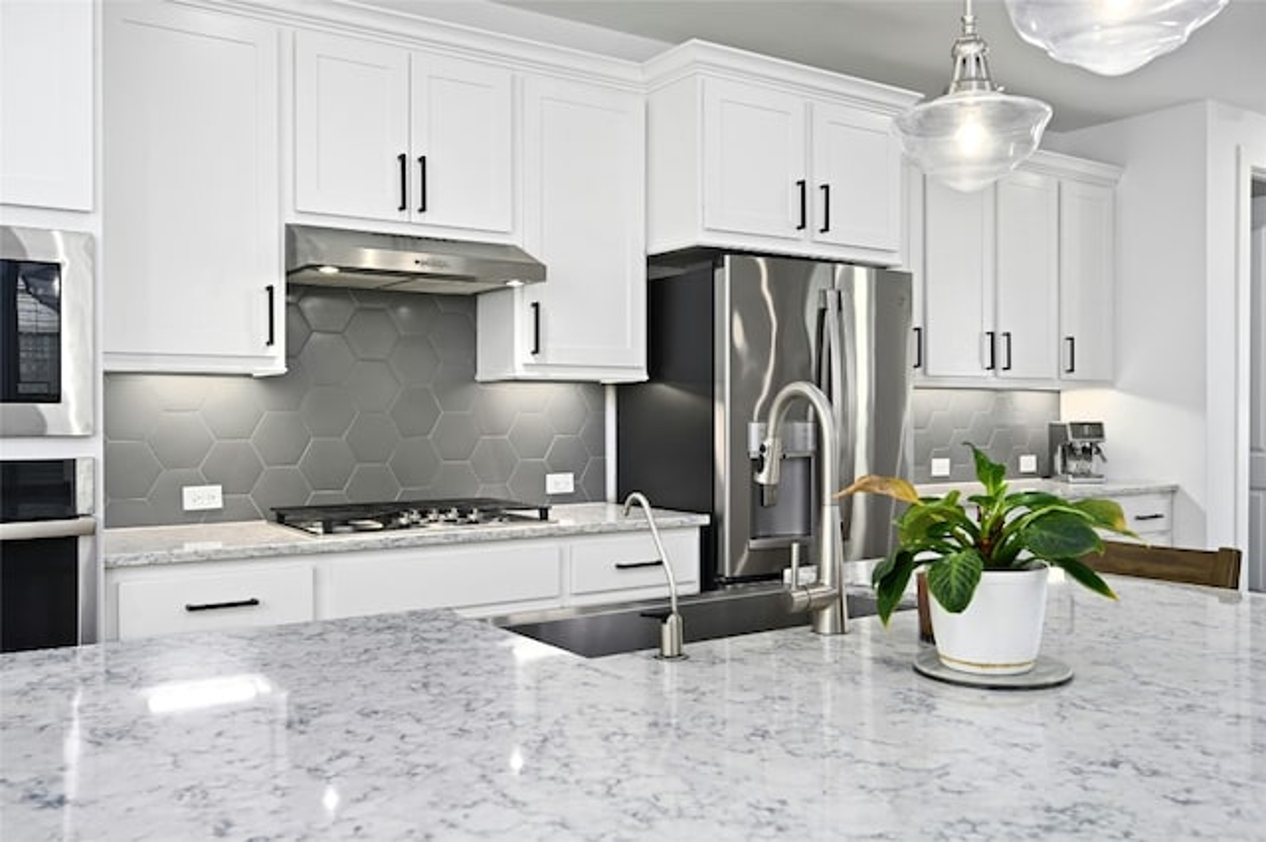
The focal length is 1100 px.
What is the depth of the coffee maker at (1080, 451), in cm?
554.3
